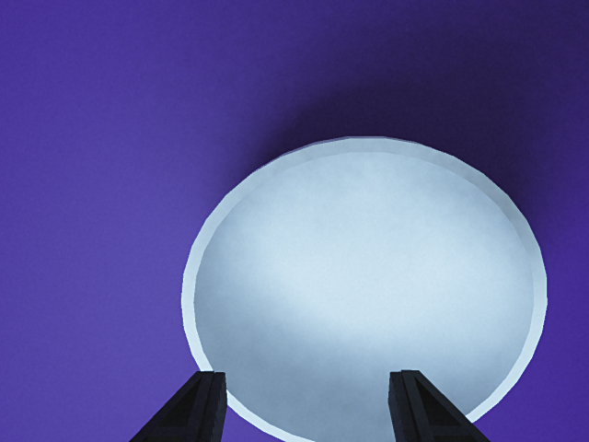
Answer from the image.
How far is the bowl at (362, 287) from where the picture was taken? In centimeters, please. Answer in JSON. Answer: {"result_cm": 15.5}
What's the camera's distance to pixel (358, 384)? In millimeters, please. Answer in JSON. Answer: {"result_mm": 157}
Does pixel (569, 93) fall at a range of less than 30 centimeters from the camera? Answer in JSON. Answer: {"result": true}
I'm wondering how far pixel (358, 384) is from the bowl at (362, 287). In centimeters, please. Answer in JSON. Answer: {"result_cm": 2.9}
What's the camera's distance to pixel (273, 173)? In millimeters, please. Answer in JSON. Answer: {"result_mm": 116}
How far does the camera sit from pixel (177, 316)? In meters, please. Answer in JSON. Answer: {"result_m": 0.166}
